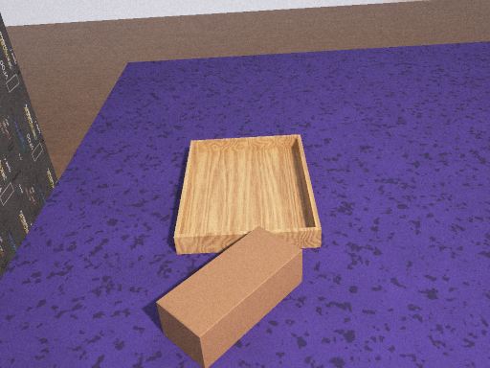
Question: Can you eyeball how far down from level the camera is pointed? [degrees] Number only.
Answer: 34

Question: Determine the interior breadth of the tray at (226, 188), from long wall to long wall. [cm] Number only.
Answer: 14.8

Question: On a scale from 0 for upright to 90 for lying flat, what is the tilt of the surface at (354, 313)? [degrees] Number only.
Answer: 90

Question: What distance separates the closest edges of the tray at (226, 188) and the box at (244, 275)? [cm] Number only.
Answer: 1.1

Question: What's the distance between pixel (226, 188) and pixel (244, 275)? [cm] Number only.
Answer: 20.3

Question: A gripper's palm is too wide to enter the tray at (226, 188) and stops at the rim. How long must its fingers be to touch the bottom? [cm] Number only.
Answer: 1.9

